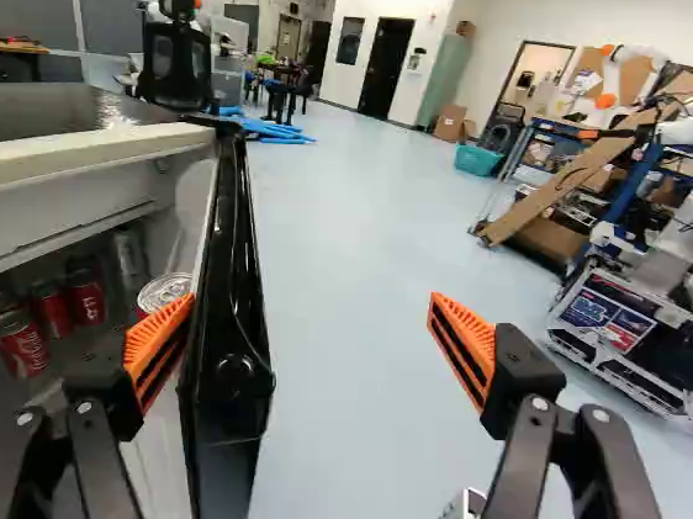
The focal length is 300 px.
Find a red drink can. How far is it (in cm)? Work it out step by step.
Position in the image: (85, 294)
Edges: (80, 267), (92, 324)
Size in pixels = √((92 − 80)² + (324 − 267)²) = 58 px
True size ≈ 11.4 cm
Distance from the camera = focal length × true size / size in pixels = 300 × 11.4 / 58 = 59.0 cm
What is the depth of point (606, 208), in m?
2.087
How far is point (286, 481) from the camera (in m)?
0.710
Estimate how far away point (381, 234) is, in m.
1.975
